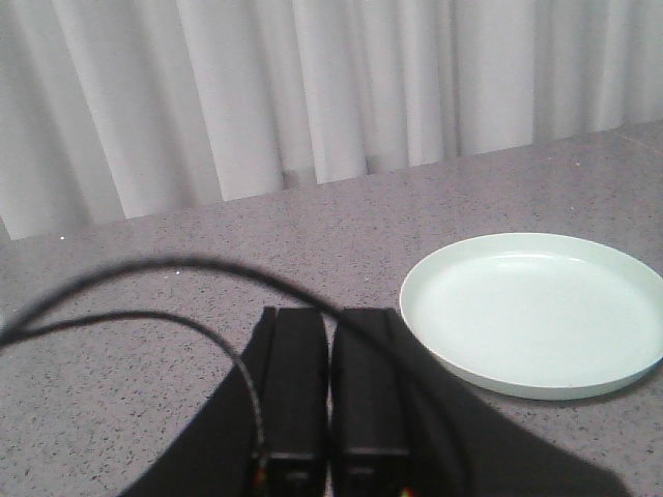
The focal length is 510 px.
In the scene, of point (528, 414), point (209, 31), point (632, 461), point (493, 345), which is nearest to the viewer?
point (632, 461)

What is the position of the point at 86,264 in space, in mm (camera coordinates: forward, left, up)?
(583, 280, -44)

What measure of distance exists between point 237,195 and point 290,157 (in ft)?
0.300

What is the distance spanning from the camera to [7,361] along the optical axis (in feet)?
1.414

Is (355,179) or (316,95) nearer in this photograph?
(316,95)

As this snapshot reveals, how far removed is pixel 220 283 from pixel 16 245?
0.345m

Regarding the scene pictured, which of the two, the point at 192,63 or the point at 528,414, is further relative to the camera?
the point at 192,63

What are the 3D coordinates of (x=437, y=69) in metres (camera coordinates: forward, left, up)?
(0.665, -0.137, 0.203)

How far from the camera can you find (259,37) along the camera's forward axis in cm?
63.1

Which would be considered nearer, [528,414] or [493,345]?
[528,414]

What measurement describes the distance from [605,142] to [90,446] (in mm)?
672

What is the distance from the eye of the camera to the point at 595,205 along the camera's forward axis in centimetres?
52.2

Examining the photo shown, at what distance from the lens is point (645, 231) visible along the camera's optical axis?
18.24 inches

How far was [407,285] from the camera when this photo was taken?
1.344 ft

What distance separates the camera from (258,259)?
53.0cm

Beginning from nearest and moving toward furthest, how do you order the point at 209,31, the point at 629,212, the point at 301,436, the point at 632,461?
the point at 301,436
the point at 632,461
the point at 629,212
the point at 209,31

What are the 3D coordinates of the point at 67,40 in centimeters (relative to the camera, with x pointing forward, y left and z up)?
(58.2, 30.0, 21.0)

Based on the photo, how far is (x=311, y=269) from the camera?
494mm

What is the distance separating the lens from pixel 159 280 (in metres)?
0.520

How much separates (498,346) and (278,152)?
438 millimetres

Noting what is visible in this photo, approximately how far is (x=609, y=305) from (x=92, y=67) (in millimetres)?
583

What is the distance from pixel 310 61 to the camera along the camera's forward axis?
628mm
